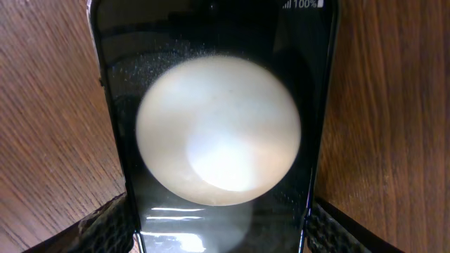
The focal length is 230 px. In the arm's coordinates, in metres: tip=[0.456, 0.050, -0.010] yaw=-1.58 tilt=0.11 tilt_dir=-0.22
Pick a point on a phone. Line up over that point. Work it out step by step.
Phone: at (152, 34)
Spot straight below the gripper: (223, 207)
Error right in the image ≈ -0.022 m
Error up in the image ≈ 0.067 m
Image right, in the arm's axes = (cos(yaw), sin(yaw)) = (cos(-1.58), sin(-1.58)) = (-0.009, -1.000)
Image up, in the arm's axes = (-sin(yaw), cos(yaw)) = (1.000, -0.009)
Move = error right · image right + error up · image up = -0.022 · (-0.009, -1.000) + 0.067 · (1.000, -0.009) = (0.067, 0.021) m
Goal = tip + move = (0.456, 0.050) + (0.067, 0.021) = (0.523, 0.071) m
Distance to move = √(0.067² + 0.021²) = 0.070 m
Lined up to begin with (within 0.02 m)? 0.070 ≥ 0.02, so no
